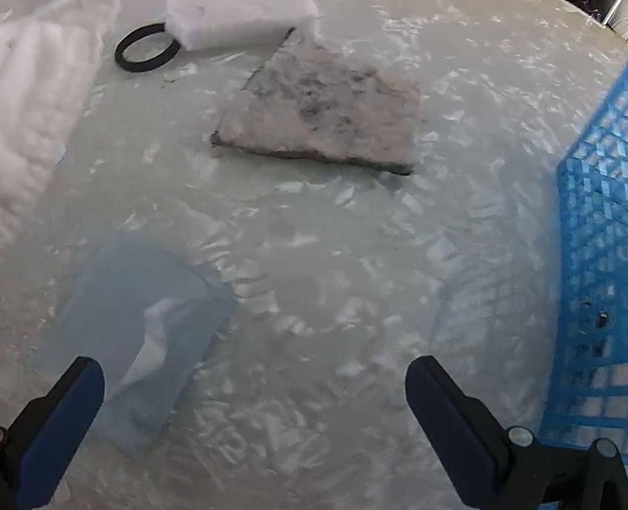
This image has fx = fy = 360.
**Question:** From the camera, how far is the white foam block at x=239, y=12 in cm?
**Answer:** 16.8 cm

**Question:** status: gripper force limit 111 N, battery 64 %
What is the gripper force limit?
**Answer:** 111 N

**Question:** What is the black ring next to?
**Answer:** The black ring is next to a white block-shaped object.

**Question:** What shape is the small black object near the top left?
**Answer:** It is a ring with an open middle.

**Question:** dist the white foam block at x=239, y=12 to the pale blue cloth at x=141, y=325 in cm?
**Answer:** 17.3 cm

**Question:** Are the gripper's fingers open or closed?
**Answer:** Open

